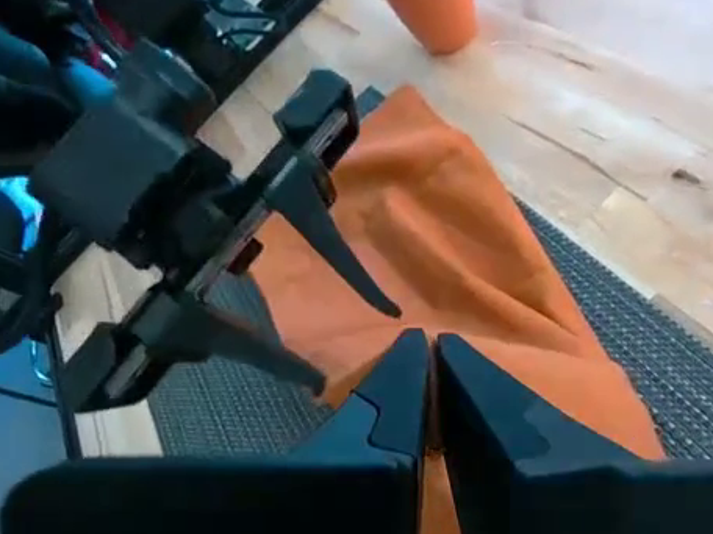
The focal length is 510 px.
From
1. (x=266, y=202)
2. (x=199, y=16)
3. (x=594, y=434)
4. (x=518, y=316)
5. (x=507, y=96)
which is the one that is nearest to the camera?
(x=594, y=434)

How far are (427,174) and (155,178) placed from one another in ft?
0.792

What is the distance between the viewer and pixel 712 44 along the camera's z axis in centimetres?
33.9

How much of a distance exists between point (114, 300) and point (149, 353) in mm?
412

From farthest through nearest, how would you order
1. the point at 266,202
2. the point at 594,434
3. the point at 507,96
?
the point at 507,96 > the point at 266,202 > the point at 594,434

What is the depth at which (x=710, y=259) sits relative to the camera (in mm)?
285

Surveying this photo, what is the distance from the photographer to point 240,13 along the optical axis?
2.093 feet

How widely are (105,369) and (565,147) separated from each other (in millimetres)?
325

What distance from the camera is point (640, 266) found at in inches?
11.97

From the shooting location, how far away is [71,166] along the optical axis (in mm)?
174

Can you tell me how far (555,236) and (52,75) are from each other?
29.7 centimetres

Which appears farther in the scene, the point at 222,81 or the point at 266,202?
the point at 222,81

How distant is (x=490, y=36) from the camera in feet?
1.482

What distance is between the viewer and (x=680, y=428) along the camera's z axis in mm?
259

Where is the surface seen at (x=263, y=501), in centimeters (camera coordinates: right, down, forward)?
(-0.6, 1.6, 3.5)

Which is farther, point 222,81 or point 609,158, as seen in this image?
point 222,81

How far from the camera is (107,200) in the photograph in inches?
6.99

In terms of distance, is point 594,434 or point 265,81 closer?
point 594,434

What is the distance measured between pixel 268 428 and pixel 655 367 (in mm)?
274

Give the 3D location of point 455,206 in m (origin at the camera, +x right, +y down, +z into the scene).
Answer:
(0.072, -0.044, 0.366)

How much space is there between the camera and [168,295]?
21.6 cm

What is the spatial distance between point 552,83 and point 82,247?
59.3 centimetres

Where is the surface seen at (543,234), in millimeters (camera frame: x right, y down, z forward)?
(130, -22, 346)
